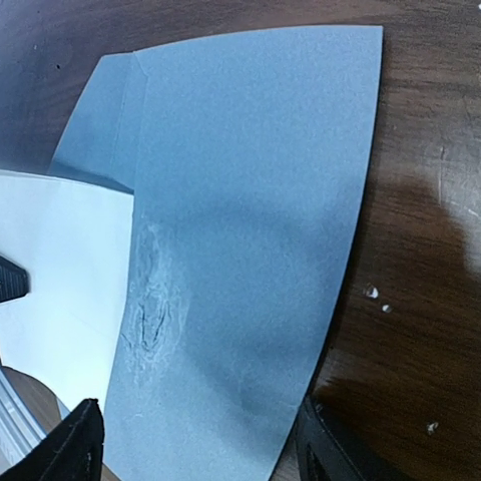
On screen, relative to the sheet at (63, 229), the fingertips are lower.
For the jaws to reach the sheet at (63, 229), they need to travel 6.3 cm to the left, 2.9 cm up and 7.9 cm forward.
